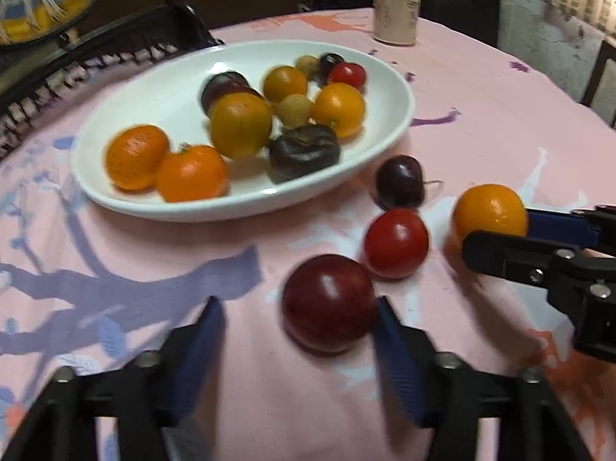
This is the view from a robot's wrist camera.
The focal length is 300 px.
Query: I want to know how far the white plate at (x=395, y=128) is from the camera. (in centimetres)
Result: 16.0 cm.
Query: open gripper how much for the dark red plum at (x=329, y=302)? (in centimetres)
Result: 3.4 cm.
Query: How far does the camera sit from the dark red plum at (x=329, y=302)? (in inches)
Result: 3.9 in.
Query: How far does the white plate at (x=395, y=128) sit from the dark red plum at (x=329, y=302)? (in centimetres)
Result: 11.1 cm.
